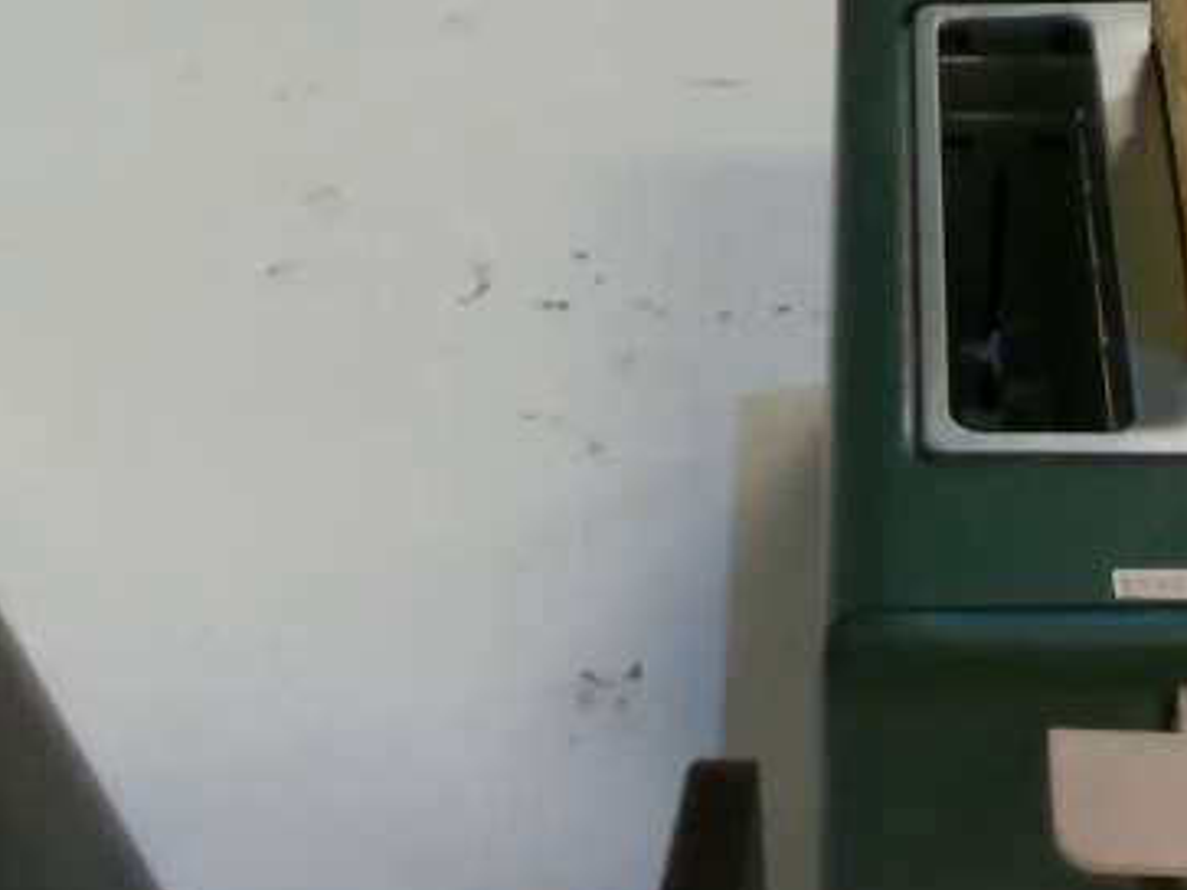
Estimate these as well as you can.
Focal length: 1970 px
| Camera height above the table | 42.0cm |
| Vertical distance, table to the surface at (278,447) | 0.0cm |
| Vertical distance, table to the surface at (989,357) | 7.3cm |
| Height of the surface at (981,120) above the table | 13.1cm |
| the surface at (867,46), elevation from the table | 15.5cm |
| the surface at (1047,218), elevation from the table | 10.3cm |
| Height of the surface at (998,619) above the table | 15.6cm |
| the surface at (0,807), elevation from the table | 11.5cm |
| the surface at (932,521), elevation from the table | 15.8cm |
